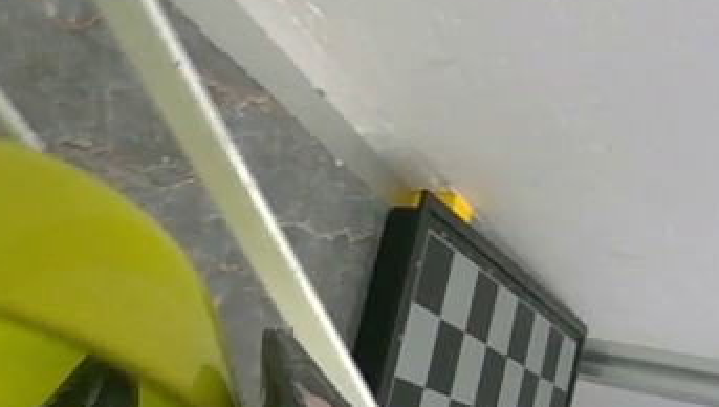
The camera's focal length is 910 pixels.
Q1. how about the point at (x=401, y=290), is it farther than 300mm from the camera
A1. yes

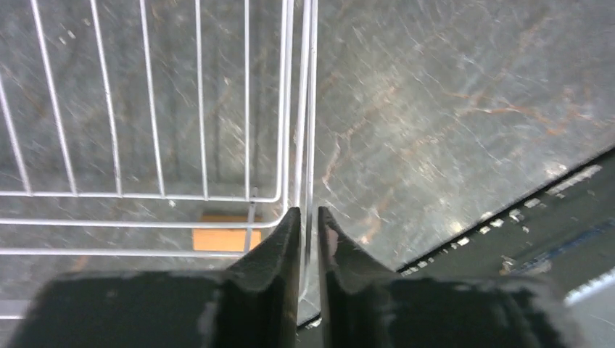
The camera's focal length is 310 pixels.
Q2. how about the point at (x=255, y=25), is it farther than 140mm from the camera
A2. yes

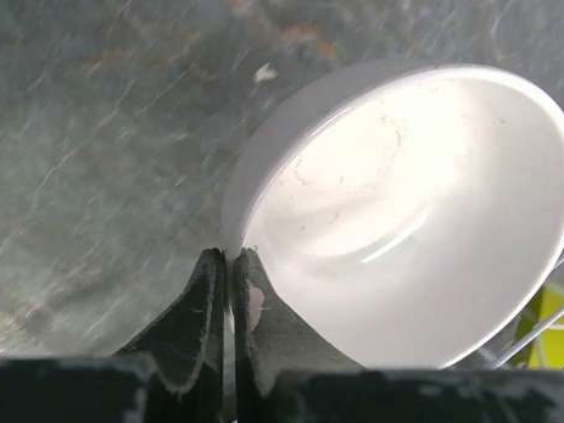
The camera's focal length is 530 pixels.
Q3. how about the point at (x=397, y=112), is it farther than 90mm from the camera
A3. yes

